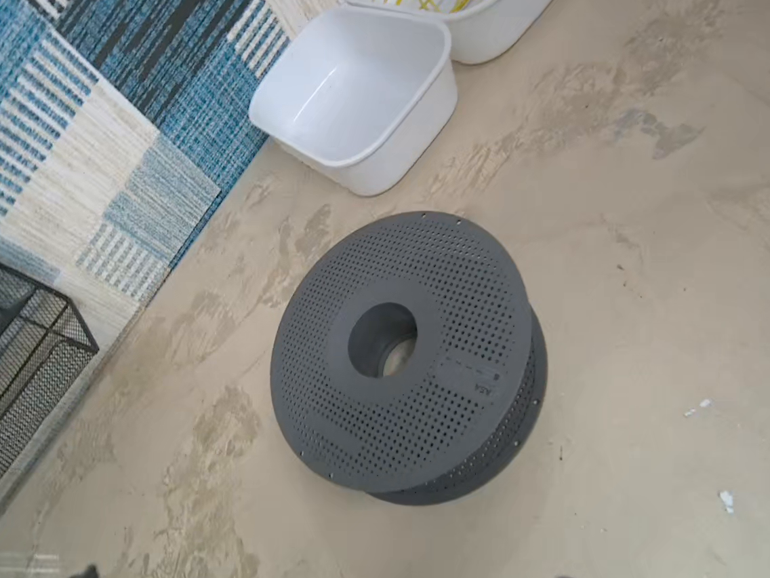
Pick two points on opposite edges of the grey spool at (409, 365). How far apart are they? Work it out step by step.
Physical span ~ 19.1 cm
Opposite edges: (366, 491), (460, 218)
Span in pixels = sqrt((460 - 366)**2 + (491 - 218)**2) = 289 px
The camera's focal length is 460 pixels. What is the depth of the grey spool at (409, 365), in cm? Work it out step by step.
Depth = focal length * physical span / span in pixels = 460 * 19.1 / 289 = 30.4 cm
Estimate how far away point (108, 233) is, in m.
0.613
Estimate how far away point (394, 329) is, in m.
0.362
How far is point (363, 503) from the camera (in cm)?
36.2
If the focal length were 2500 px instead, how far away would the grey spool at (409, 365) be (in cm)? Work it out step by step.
Depth = focal length * physical span / span in pixels = 2500 * 19.1 / 289 = 165.2 cm
